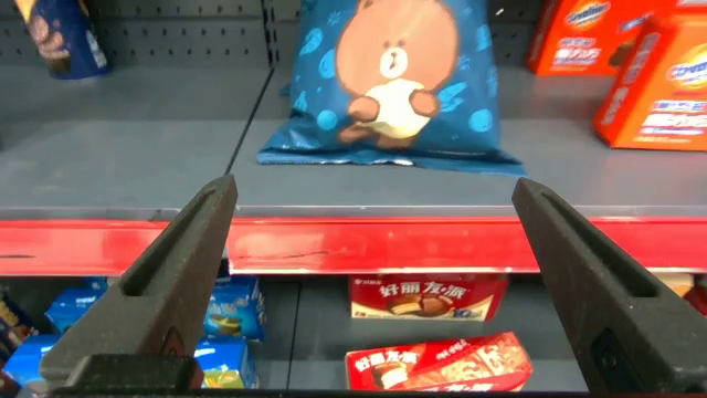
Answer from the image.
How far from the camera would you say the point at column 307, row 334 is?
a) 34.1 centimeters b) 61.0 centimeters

b

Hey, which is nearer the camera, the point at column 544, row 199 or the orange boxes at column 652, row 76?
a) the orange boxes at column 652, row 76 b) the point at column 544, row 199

b

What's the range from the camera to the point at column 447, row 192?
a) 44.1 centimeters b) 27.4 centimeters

b

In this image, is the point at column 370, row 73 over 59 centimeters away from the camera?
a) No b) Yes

a

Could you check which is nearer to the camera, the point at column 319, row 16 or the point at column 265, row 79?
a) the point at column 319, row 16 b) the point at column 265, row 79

a

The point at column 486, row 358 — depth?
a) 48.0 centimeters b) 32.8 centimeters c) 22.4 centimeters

a

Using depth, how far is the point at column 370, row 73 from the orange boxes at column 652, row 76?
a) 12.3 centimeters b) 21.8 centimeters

b

